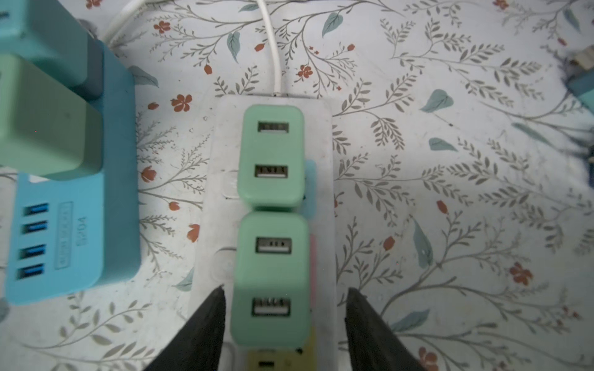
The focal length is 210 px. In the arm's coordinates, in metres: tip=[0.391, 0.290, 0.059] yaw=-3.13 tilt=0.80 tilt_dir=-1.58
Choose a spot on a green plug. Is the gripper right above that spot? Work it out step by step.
Green plug: at (270, 273)
Spot straight below the gripper: (283, 299)
Error right in the image ~ -0.005 m
Error up in the image ~ 0.013 m
Image right, in the arm's axes = (cos(yaw), sin(yaw)) = (cos(-3.13), sin(-3.13)) = (-1.000, -0.012)
Image up, in the arm's axes = (-sin(yaw), cos(yaw)) = (0.012, -1.000)
Move = error right * image right + error up * image up = -0.005 * (-1.000, -0.012) + 0.013 * (0.012, -1.000) = (0.005, -0.013) m
Target = tip + move = (0.391, 0.290) + (0.005, -0.013) = (0.396, 0.277) m
Length of the move = sqrt(0.005**2 + (-0.013)**2) = 0.014 m
Lined up (within 0.02 m)? 0.014 < 0.02, so yes
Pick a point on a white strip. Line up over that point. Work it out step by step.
White strip: at (322, 128)
Spot straight below the gripper: (283, 299)
Error right in the image ~ 0.026 m
Error up in the image ~ 0.091 m
Image right, in the arm's axes = (cos(yaw), sin(yaw)) = (cos(-3.13), sin(-3.13)) = (-1.000, -0.012)
Image up, in the arm's axes = (-sin(yaw), cos(yaw)) = (0.012, -1.000)
Move = error right * image right + error up * image up = 0.026 * (-1.000, -0.012) + 0.091 * (0.012, -1.000) = (-0.025, -0.091) m
Target = tip + move = (0.391, 0.290) + (-0.025, -0.091) = (0.366, 0.199) m
Length of the move = sqrt((-0.025)**2 + (-0.091)**2) = 0.094 m
Already lined up (within 0.02 m)? 0.094 >= 0.02, so no
